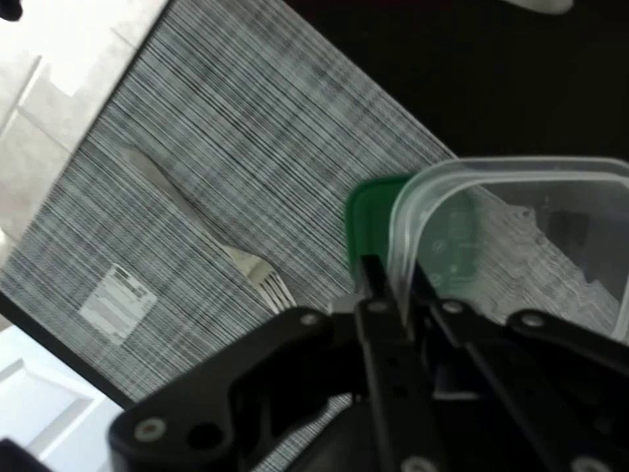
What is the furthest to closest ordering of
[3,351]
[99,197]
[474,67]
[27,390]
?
1. [3,351]
2. [27,390]
3. [99,197]
4. [474,67]

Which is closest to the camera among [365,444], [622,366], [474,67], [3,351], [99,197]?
[365,444]

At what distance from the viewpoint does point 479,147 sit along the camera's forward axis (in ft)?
1.063

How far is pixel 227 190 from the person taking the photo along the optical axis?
0.356 meters

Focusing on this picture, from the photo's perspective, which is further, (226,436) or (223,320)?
(223,320)

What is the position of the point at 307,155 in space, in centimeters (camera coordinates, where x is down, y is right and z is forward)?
(-5.7, -0.5, 34.0)

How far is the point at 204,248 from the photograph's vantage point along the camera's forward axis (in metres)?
0.370

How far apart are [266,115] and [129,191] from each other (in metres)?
0.125

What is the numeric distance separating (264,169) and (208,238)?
0.070 m

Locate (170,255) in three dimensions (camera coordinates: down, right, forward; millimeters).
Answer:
(15, -114, 376)

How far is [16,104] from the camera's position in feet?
3.910

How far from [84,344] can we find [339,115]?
0.957ft

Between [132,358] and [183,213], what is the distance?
0.141 m

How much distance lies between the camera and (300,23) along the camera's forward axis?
1.044 feet

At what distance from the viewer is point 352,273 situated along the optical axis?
0.353 meters

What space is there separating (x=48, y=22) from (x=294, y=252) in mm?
1109

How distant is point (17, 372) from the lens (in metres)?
1.155

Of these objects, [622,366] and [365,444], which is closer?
[365,444]

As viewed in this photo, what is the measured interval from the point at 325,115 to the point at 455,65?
89mm

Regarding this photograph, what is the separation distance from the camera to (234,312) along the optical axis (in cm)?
38.1

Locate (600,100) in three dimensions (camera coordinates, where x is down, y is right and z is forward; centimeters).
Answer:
(-8.4, 17.8, 30.7)

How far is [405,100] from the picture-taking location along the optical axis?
1.059 feet

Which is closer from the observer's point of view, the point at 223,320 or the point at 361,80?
the point at 361,80
